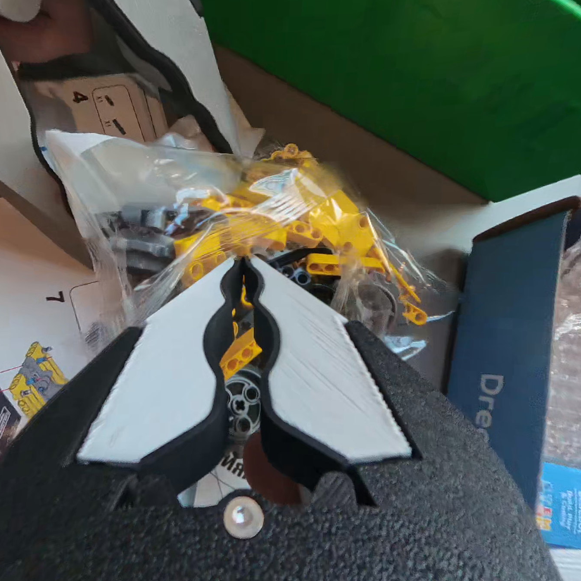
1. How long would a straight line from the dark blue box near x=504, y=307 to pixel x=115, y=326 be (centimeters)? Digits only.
19.0
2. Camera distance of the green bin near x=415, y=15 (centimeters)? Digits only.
15.4
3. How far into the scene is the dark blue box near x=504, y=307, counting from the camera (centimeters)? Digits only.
19.2
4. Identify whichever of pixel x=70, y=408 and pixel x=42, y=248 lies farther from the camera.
pixel x=42, y=248
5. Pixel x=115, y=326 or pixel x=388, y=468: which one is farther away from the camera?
pixel x=115, y=326
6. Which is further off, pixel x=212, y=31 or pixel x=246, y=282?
pixel x=212, y=31
